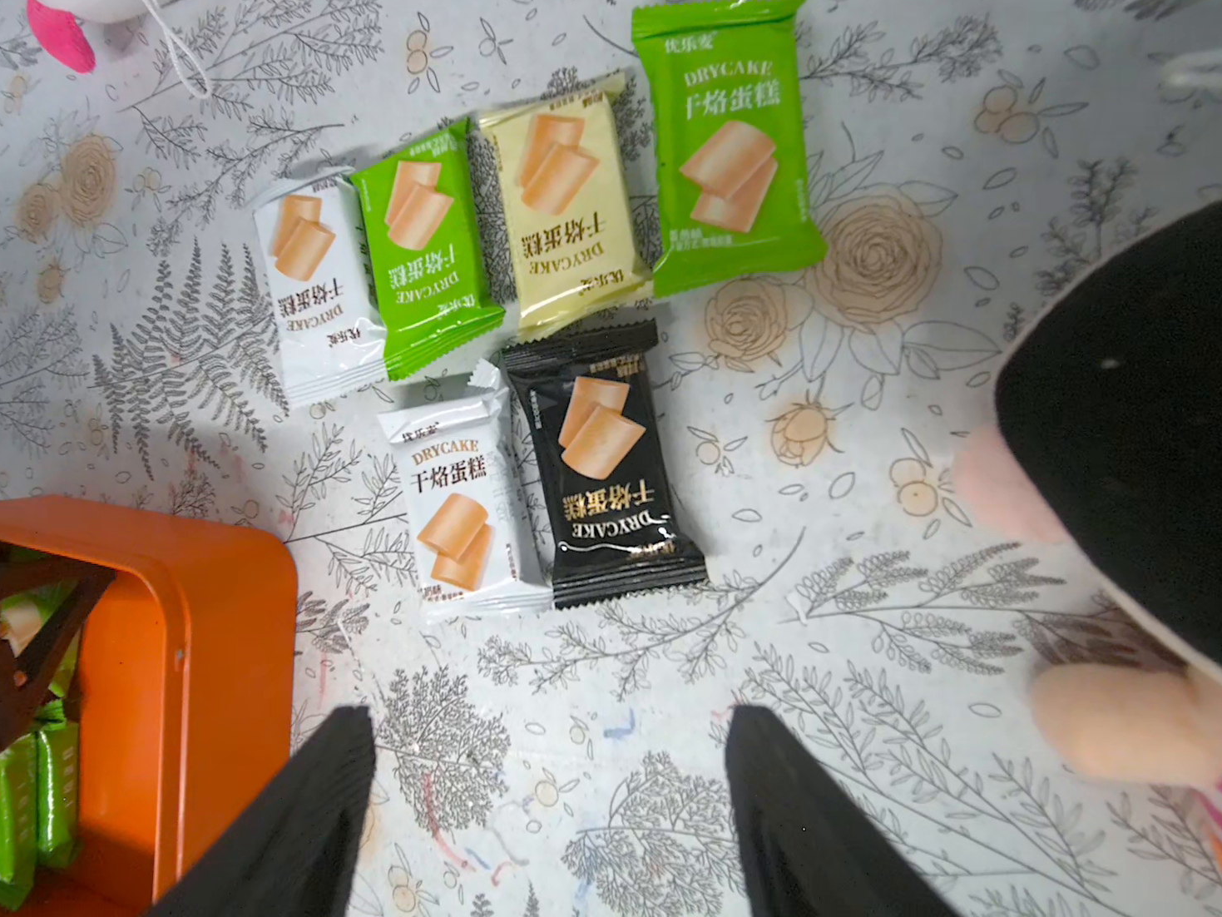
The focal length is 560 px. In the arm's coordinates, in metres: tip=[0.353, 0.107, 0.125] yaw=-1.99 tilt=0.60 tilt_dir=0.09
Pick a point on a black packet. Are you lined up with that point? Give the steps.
Black packet: pixel (626, 547)
Where the gripper would land if lowered straight down: (643, 595)
Error right in the picture ≈ -0.006 m
Error up in the picture ≈ 0.015 m
Picture right, in the arm's axes = (cos(yaw), sin(yaw)) = (cos(-1.99), sin(-1.99)) = (-0.407, -0.913)
Picture up, in the arm's axes = (-sin(yaw), cos(yaw)) = (0.913, -0.407)
Move = error right × picture right + error up × picture up = -0.006 × (-0.407, -0.913) + 0.015 × (0.913, -0.407) = (0.016, -0.001) m
New position = tip + move = (0.353, 0.107) + (0.016, -0.001) = (0.369, 0.106) m
Distance to move = √(0.016² + (-0.001)²) = 0.016 m
Lined up (within 0.02 m)? 0.016 < 0.02, so yes
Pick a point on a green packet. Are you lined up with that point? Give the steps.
Green packet: pixel (715, 48)
Where the gripper would land if lowered straight down: (643, 595)
Error right in the picture ≈ 0.024 m
Error up in the picture ≈ 0.163 m
Picture right, in the arm's axes = (cos(yaw), sin(yaw)) = (cos(-1.99), sin(-1.99)) = (-0.407, -0.913)
Picture up, in the arm's axes = (-sin(yaw), cos(yaw)) = (0.913, -0.407)
Move = error right × picture right + error up × picture up = 0.024 × (-0.407, -0.913) + 0.163 × (0.913, -0.407) = (0.139, -0.088) m
New position = tip + move = (0.353, 0.107) + (0.139, -0.088) = (0.492, 0.019) m
Distance to move = √(0.139² + (-0.088)²) = 0.165 m
Lined up (within 0.02 m)? 0.165 ≥ 0.02, so no
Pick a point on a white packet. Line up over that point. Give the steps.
White packet: pixel (316, 253)
Where the gripper would land if lowered straight down: (643, 595)
Error right in the picture ≈ -0.130 m
Error up in the picture ≈ 0.117 m
Picture right, in the arm's axes = (cos(yaw), sin(yaw)) = (cos(-1.99), sin(-1.99)) = (-0.407, -0.913)
Picture up, in the arm's axes = (-sin(yaw), cos(yaw)) = (0.913, -0.407)
Move = error right × picture right + error up × picture up = -0.130 × (-0.407, -0.913) + 0.117 × (0.913, -0.407) = (0.160, 0.071) m
New position = tip + move = (0.353, 0.107) + (0.160, 0.071) = (0.513, 0.178) m
Distance to move = √(0.160² + 0.071²) = 0.175 m
Lined up to begin with (within 0.02 m)? 0.175 ≥ 0.02, so no
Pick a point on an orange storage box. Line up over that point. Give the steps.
Orange storage box: pixel (183, 672)
Where the gripper would land if lowered straight down: (643, 595)
Error right in the picture ≈ -0.153 m
Error up in the picture ≈ -0.029 m
Picture right, in the arm's axes = (cos(yaw), sin(yaw)) = (cos(-1.99), sin(-1.99)) = (-0.407, -0.913)
Picture up, in the arm's axes = (-sin(yaw), cos(yaw)) = (0.913, -0.407)
Move = error right × picture right + error up × picture up = -0.153 × (-0.407, -0.913) + (-0.029) × (0.913, -0.407) = (0.036, 0.151) m
New position = tip + move = (0.353, 0.107) + (0.036, 0.151) = (0.389, 0.258) m
Distance to move = √(0.036² + 0.151²) = 0.155 m
Lined up to begin with (within 0.02 m)? 0.155 ≥ 0.02, so no
